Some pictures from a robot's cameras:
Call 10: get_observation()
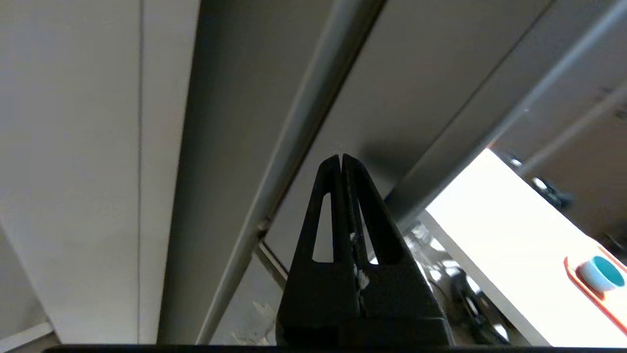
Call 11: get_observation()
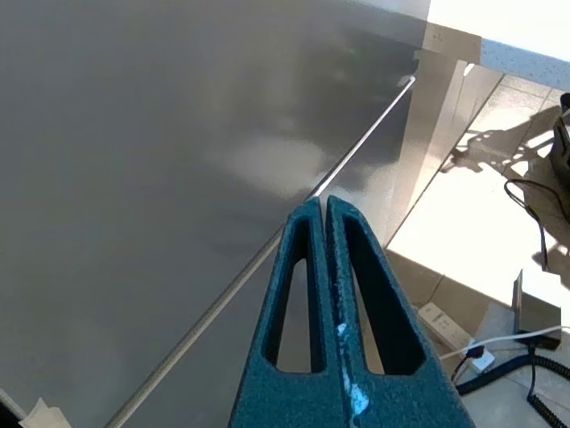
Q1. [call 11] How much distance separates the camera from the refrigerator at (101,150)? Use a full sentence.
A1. The estimated depth of the refrigerator at (101,150) from the camera is 28.4 centimeters.

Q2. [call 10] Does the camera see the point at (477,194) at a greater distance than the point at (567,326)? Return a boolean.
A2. True

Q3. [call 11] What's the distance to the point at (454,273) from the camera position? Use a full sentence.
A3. The picture puts the point at (454,273) at a depth of 145.7 centimeters.

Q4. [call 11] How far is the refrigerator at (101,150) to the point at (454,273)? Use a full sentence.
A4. Going straight from the refrigerator at (101,150) to the point at (454,273) covers 132.1 centimeters.

